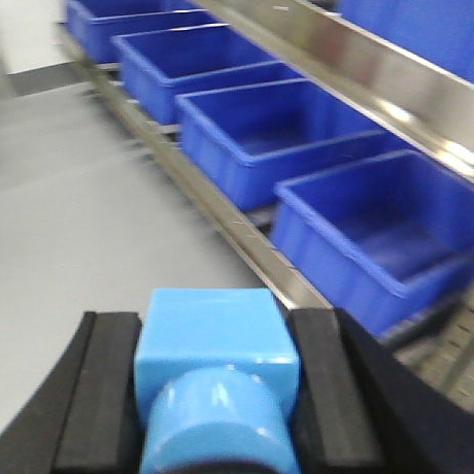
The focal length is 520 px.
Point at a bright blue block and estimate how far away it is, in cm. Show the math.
Position in the image: (206, 327)
Edge pixels: (135, 357), (295, 349)
Span in the image = √((295 − 135)² + (357 − 349)²) = 160 px
Physical span ≈ 3.1 cm
Distance = focal length × physical span / span in the image = 520 × 3.1 / 160 = 10.1 cm
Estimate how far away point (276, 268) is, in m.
1.037
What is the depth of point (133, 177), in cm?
198.9
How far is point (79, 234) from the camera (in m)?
1.761
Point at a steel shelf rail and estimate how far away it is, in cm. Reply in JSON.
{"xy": [268, 263], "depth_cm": 106.5}
